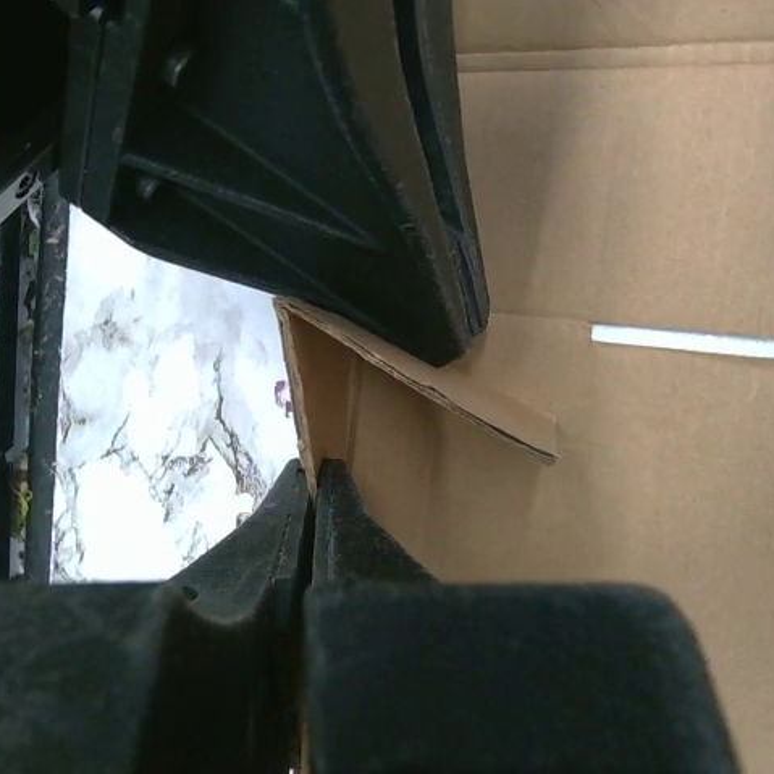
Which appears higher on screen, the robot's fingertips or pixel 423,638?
the robot's fingertips
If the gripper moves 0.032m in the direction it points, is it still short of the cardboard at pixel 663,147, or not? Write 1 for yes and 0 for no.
1
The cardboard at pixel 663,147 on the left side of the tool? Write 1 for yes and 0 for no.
0
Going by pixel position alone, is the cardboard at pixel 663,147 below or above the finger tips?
above
